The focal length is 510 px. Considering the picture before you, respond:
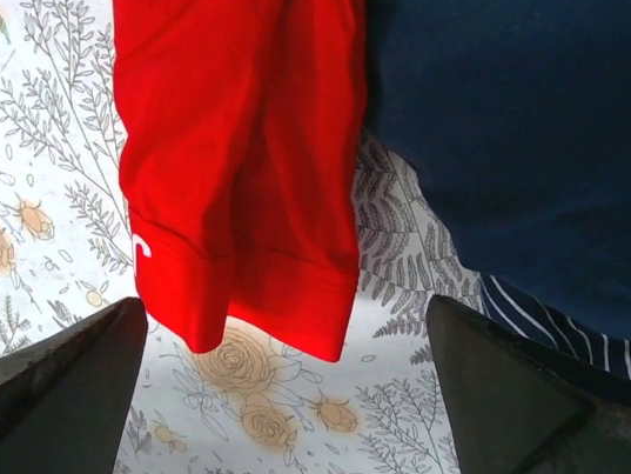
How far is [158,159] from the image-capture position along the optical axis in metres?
0.156

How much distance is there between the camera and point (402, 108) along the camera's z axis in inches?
5.37

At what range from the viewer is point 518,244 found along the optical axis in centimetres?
14.1

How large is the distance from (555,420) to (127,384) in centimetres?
10.1

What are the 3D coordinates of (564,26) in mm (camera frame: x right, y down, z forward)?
(50, -42, 105)

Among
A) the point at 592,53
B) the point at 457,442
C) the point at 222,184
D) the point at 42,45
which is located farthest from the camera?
the point at 42,45

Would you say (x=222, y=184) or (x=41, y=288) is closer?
(x=222, y=184)

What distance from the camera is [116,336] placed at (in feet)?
0.400

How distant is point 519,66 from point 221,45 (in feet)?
0.248

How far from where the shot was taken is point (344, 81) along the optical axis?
0.135 m

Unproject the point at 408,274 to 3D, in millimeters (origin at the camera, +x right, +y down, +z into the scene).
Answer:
(36, 15, 201)

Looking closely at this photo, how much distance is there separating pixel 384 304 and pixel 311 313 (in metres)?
0.047

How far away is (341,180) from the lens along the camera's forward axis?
0.490 feet

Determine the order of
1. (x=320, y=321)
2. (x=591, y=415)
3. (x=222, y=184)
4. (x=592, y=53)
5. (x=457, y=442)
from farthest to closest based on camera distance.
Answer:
(x=320, y=321), (x=222, y=184), (x=457, y=442), (x=592, y=53), (x=591, y=415)

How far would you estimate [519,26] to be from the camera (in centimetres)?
11.0

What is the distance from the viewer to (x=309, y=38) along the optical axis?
0.136 m

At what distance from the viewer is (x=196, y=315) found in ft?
0.550

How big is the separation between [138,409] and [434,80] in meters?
0.239

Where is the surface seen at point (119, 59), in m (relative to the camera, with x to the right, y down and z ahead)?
(-0.063, -0.057, 0.161)

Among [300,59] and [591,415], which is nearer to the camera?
[591,415]

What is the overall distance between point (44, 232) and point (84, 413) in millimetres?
168

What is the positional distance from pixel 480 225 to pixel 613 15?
58 mm

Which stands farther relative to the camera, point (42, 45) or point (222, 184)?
point (42, 45)
